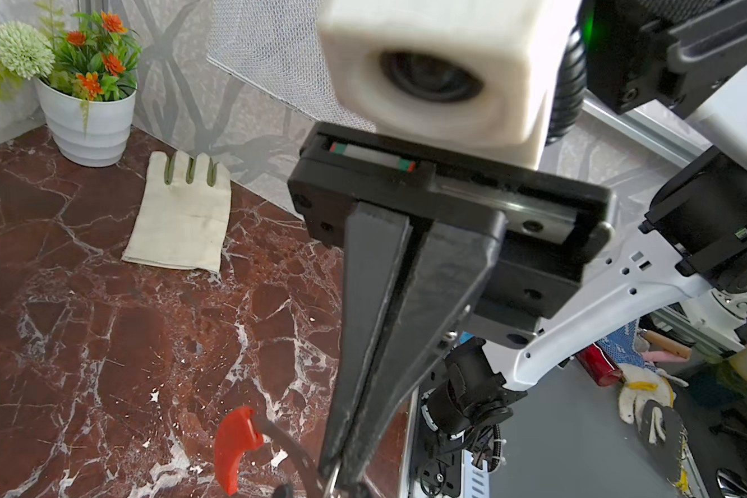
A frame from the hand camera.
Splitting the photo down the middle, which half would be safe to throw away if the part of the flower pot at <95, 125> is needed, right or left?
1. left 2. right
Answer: 2. right
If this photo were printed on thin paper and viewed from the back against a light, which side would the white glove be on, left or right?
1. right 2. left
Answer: 1. right
